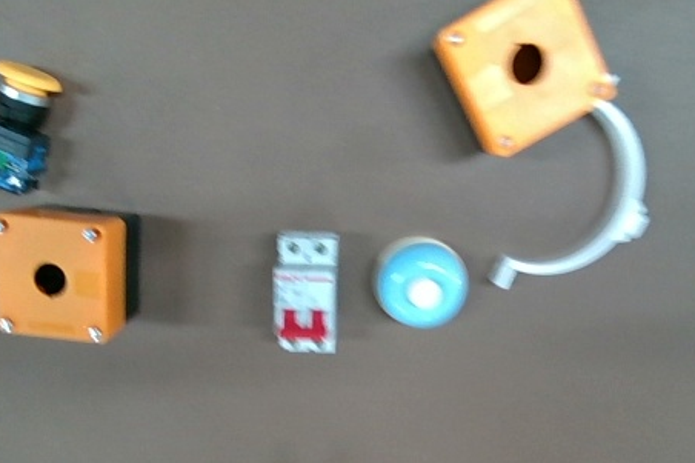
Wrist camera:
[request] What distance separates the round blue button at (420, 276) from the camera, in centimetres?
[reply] Close to 39.3 centimetres.
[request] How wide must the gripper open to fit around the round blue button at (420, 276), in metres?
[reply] 0.064 metres, roughly.
